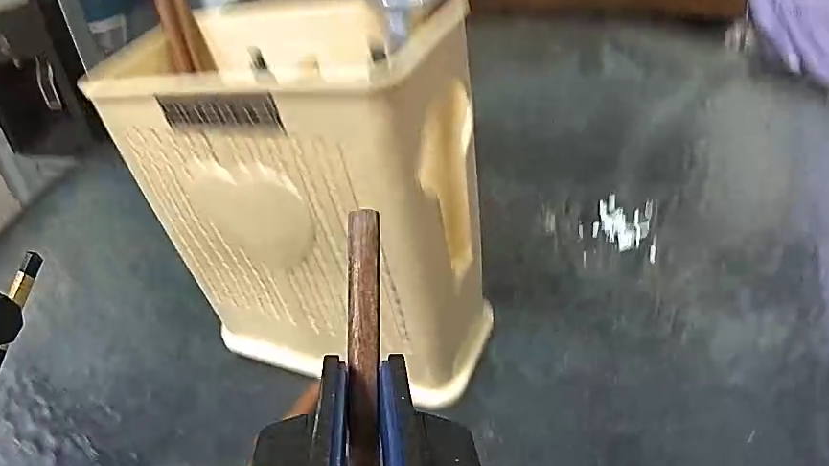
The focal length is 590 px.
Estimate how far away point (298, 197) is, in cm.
19.5
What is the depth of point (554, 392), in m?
0.239
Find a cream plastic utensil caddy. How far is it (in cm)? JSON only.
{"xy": [255, 157], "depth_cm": 19.3}
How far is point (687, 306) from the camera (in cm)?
25.4
